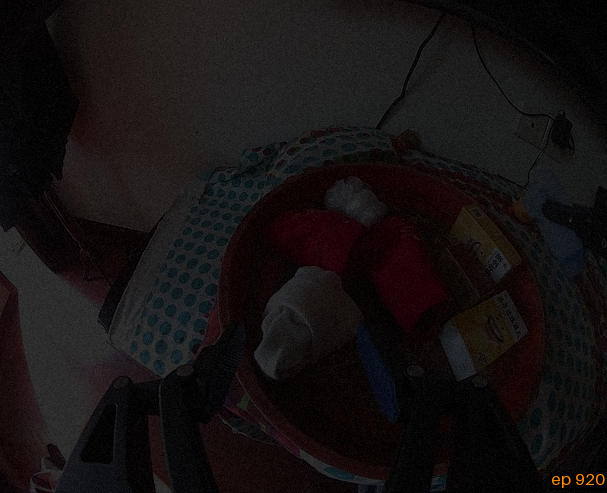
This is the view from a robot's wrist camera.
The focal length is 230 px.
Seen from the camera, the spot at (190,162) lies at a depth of 584 millimetres.
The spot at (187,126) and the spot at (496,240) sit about 672 millimetres from each other.
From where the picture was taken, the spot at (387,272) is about 164 millimetres away.
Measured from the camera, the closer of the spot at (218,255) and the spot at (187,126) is the spot at (218,255).
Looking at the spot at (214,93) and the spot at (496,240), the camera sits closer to the spot at (496,240).
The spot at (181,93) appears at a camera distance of 408 millimetres.
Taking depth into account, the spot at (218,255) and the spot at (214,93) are 376 millimetres apart.
